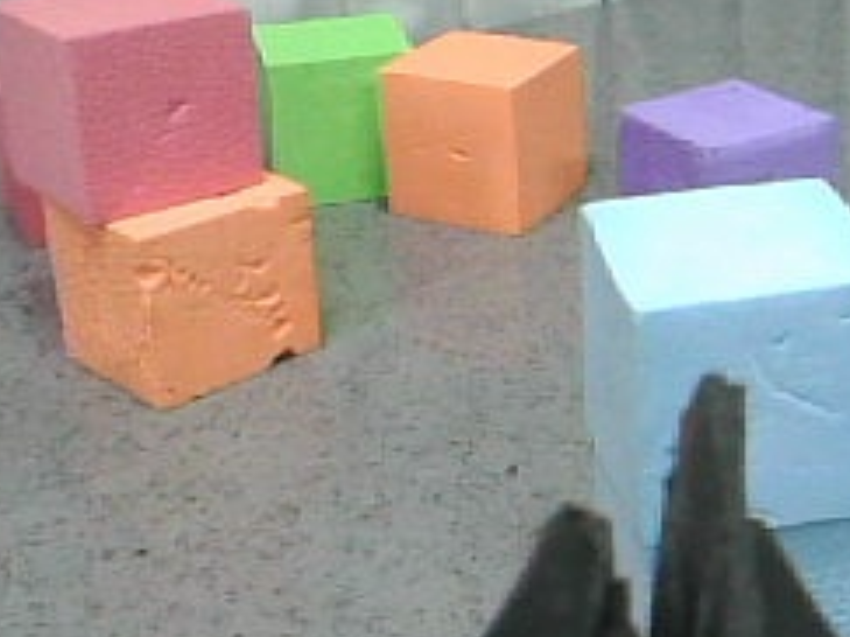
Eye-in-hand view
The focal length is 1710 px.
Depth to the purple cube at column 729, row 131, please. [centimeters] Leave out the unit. 61
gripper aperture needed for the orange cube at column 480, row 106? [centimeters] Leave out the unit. 8
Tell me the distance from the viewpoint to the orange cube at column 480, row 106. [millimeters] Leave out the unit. 661
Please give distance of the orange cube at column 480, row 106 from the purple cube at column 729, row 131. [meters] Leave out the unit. 0.11
